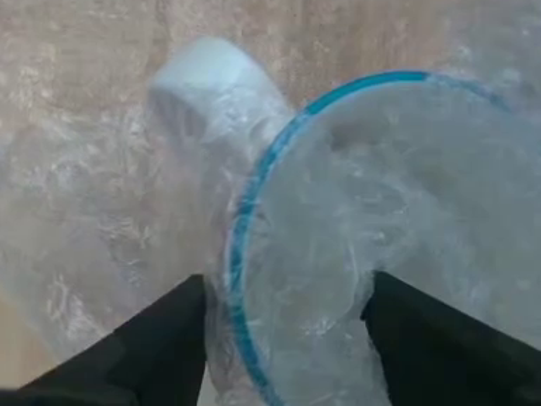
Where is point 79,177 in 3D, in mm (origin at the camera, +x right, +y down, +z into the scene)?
(-78, -10, 180)

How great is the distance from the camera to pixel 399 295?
0.298ft

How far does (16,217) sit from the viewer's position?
6.76 inches

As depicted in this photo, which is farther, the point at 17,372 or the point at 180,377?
the point at 17,372

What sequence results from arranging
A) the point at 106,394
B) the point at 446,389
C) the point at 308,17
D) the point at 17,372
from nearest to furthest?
the point at 106,394
the point at 446,389
the point at 17,372
the point at 308,17

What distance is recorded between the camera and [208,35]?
201mm

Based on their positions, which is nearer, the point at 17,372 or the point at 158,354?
the point at 158,354

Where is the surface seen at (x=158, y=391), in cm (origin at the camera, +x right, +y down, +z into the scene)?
(-1.6, 2.7, 6.3)

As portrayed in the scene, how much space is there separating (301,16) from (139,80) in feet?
0.270

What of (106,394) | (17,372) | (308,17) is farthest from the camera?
(308,17)

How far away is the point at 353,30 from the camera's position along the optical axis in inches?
8.77

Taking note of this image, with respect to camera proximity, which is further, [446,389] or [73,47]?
[73,47]

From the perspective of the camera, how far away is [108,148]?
7.25 inches

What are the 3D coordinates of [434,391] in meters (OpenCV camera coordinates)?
(0.027, 0.031, 0.076)

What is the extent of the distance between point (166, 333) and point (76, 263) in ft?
0.397

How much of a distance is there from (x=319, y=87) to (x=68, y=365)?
0.179 m

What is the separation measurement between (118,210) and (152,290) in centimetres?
3.5

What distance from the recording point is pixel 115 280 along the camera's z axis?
0.178 metres

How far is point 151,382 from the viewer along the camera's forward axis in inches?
2.36

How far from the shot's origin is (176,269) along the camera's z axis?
0.596 ft

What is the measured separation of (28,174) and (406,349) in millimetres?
155

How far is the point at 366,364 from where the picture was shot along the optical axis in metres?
0.114

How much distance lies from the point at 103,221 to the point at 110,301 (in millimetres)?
32
